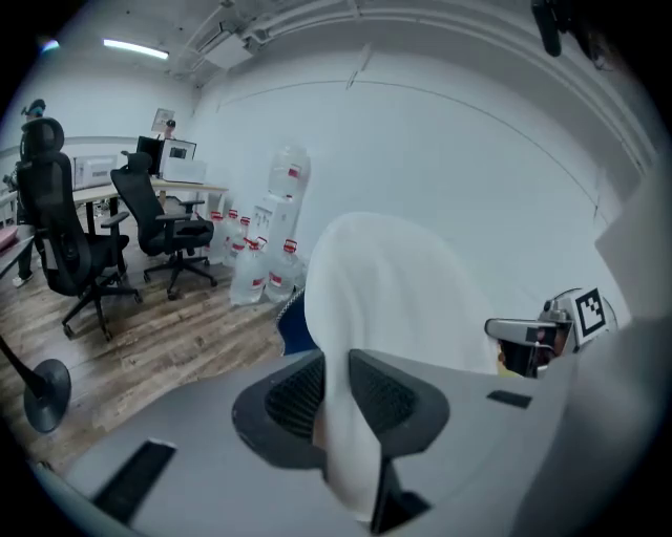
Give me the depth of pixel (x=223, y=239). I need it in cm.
170.6 cm
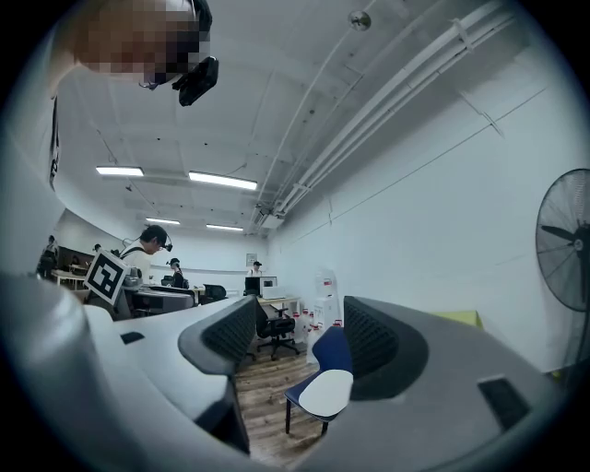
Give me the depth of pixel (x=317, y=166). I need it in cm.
205.7 cm
